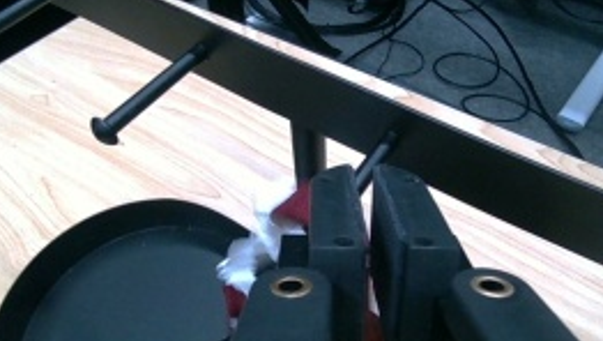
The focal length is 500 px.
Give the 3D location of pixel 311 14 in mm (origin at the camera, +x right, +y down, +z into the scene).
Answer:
(36, -509, 1664)

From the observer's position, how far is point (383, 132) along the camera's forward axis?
133mm

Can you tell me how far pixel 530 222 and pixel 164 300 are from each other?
23.9cm

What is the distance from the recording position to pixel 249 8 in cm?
159.7

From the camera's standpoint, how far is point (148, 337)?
0.951 ft

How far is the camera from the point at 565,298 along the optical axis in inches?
11.51

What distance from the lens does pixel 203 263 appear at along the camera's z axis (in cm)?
32.0

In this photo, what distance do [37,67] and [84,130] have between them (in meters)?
0.107

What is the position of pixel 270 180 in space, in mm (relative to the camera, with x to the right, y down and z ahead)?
(-22, 8, 368)

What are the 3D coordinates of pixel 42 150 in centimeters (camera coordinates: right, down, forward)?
(-20.2, -1.5, 39.9)

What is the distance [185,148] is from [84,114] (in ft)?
0.329

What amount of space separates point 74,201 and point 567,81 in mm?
1439

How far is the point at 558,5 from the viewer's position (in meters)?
1.681

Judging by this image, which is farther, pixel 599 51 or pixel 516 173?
pixel 599 51

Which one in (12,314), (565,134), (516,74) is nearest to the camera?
(12,314)

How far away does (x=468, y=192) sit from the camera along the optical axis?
129mm

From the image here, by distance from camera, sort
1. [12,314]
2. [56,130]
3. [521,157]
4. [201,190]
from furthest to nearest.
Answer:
[56,130]
[201,190]
[12,314]
[521,157]

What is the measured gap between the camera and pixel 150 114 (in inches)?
16.63

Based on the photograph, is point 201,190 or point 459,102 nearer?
point 201,190

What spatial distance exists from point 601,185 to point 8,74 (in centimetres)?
50.5

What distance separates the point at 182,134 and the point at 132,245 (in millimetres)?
108

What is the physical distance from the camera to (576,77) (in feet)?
4.714
